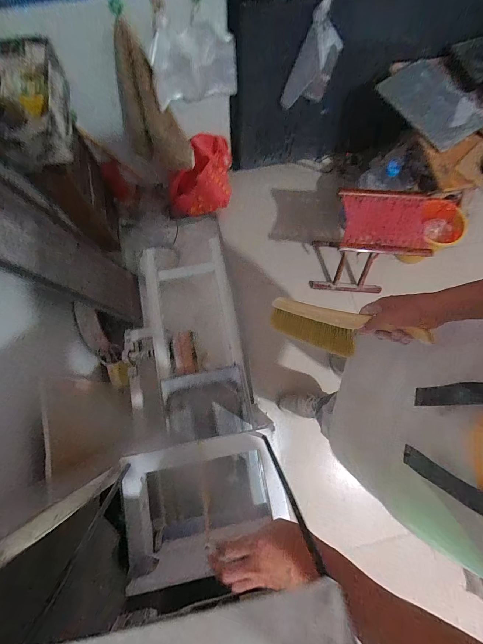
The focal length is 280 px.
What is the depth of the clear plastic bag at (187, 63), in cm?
92.0
